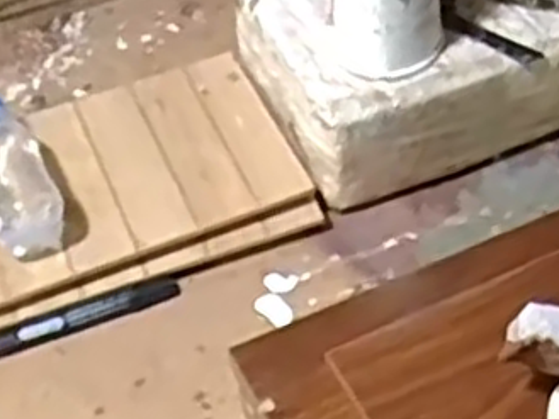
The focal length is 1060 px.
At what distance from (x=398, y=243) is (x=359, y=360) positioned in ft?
0.605

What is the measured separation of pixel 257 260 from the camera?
78.9 centimetres

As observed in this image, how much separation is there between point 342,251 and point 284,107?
130 millimetres

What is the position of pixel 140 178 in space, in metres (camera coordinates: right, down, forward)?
(-0.103, -0.023, 0.809)

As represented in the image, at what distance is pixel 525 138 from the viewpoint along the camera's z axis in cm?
84.0

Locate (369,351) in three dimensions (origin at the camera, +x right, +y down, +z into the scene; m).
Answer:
(0.053, 0.083, 0.623)

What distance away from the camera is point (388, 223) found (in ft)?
2.637

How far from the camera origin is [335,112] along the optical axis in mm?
752

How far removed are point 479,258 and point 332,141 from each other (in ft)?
0.451

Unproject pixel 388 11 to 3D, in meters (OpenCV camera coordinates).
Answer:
(0.074, -0.136, 0.720)

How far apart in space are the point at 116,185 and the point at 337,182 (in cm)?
16.4

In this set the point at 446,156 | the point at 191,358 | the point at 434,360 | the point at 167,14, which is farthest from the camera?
the point at 167,14

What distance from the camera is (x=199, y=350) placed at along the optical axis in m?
0.739

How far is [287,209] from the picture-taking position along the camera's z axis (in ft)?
2.597

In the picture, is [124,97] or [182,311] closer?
[182,311]

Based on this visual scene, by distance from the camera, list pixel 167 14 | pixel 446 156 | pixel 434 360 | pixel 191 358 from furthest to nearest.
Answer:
pixel 167 14, pixel 446 156, pixel 191 358, pixel 434 360

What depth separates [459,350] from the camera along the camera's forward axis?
2.026 feet

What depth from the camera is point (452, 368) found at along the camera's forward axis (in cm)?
60.9

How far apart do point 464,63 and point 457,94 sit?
23 millimetres

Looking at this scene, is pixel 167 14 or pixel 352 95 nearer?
pixel 352 95

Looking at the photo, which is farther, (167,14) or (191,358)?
(167,14)

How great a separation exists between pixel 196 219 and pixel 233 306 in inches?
2.69

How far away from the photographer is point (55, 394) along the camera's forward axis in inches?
28.65
